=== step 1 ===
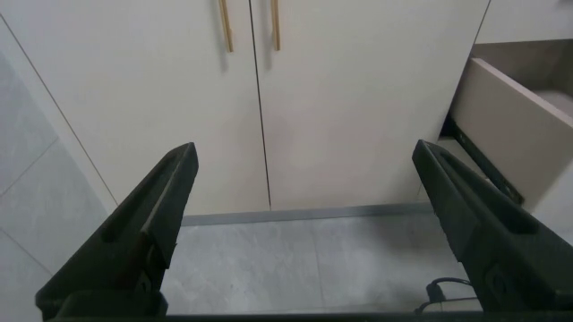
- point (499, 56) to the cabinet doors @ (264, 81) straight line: 51 centimeters
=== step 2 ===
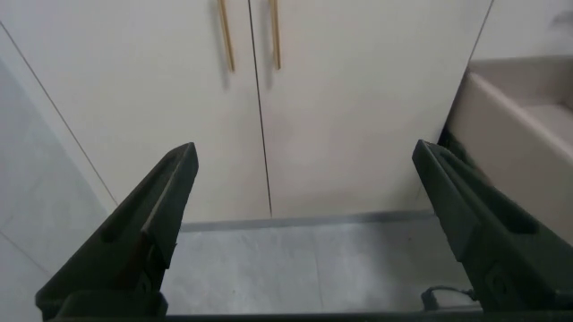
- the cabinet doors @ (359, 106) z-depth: 61 centimeters
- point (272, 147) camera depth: 67 centimeters
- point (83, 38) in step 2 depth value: 49 centimeters
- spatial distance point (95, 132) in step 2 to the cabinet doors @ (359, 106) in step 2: 55 centimeters
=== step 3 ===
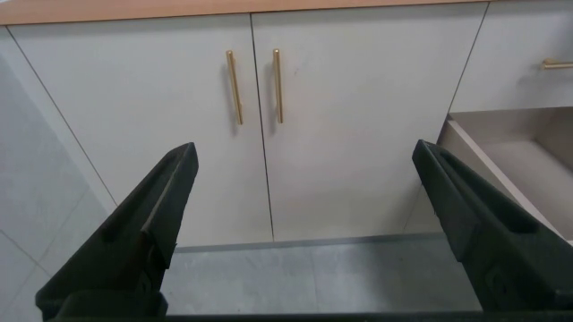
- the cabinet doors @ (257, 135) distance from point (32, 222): 46 centimeters
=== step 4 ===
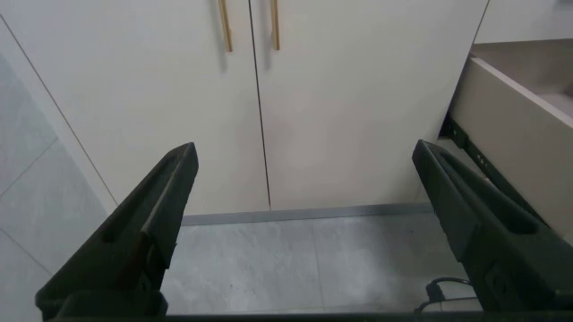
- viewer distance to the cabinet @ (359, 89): 59 centimeters
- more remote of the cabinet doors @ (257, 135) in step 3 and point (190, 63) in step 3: the cabinet doors @ (257, 135) in step 3
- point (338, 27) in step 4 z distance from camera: 51 centimeters
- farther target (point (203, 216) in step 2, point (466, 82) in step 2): point (203, 216) in step 2
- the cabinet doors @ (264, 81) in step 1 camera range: 57 centimeters
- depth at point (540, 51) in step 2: 55 centimeters
